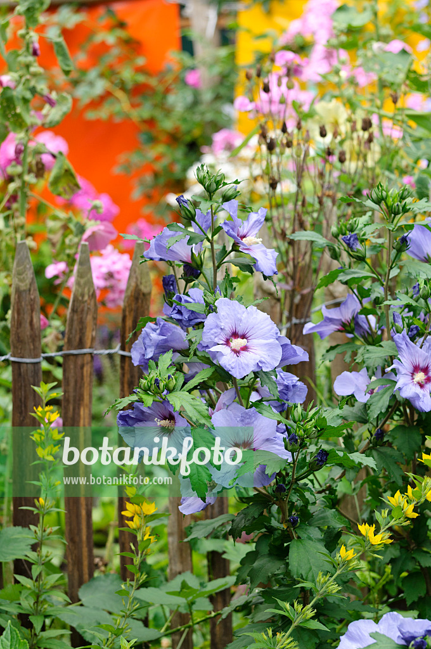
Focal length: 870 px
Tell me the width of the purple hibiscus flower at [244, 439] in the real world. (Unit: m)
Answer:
Approx. 0.08m.
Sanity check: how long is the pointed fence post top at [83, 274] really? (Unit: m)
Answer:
Approx. 0.10m.
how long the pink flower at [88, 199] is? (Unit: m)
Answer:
Approx. 0.10m.
